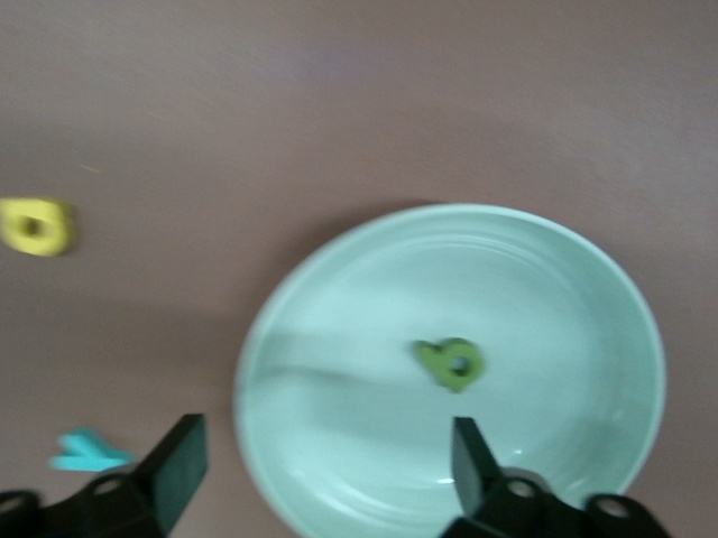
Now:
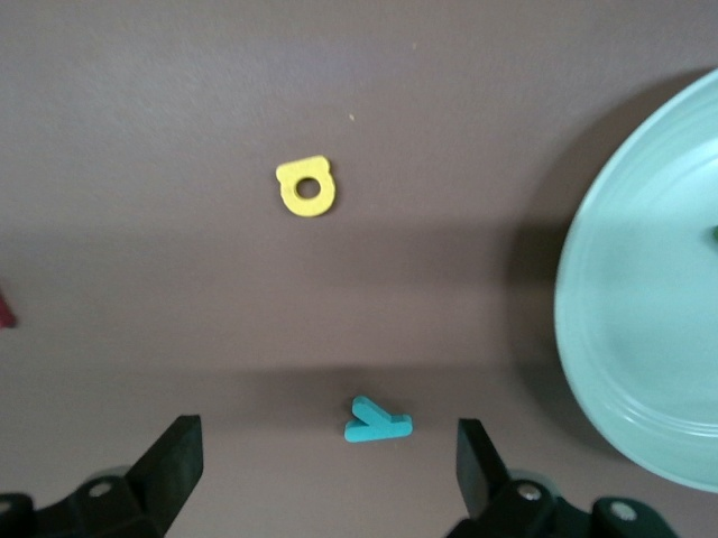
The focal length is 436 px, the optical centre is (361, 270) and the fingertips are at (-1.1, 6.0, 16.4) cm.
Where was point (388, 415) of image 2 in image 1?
[107, 449]
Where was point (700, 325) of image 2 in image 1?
[394, 424]
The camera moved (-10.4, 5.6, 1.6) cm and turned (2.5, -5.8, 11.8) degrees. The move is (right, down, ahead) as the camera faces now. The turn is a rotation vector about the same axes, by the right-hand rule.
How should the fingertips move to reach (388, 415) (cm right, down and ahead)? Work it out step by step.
Same point in image 1: (107, 449)
Lens distortion: small
Corrected for the turn = (107, 449) rotated by (-2.5, 5.8, -11.8) degrees = (200, 505)
Parallax in x = 200 - 388 = -188 px
Pixels from centre = 200 - 361 = -161 px
Depth = (focal length * move right - pixels from centre * move ahead) / parallax = (436 * (-10.4) - (-161) * 1.6) / (-188) = (-4534.4 - (-257.6)) / (-188) = -4276.8 / (-188) = 22.7 cm
Right of the camera = (x - centre x) * depth / focal length = (388 - 361) * 22.7 / 436 = 1.4 cm
Down from the camera = (y - centre y) * depth / focal length = (415 - 270) * 22.7 / 436 = 7.5 cm
Offset = (right, down, depth) - fingertips = (1.4, 7.5, 22.7) - (-1.1, 6.0, 16.4) = (2.5, 1.5, 6.3) cm
Between the fingers? no
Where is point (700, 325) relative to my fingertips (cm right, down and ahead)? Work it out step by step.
Same point in image 1: (394, 424)
Lens distortion: small
Corrected for the turn = (394, 424) rotated by (-2.5, 5.8, -11.8) degrees = (474, 433)
Parallax in x = 474 - 700 = -226 px
Pixels from centre = 474 - 361 = 113 px
Depth = (focal length * move right - pixels from centre * move ahead) / parallax = (436 * (-10.4) - 113 * 1.6) / (-226) = (-4534.4 - 180.8) / (-226) = -4715.2 / (-226) = 20.9 cm
Right of the camera ~ 16.5 cm
Down from the camera ~ 2.7 cm
Offset = (right, down, depth) - fingertips = (16.5, 2.7, 20.9) - (-1.1, 6.0, 16.4) = (17.6, -3.3, 4.5) cm
Between the fingers? no
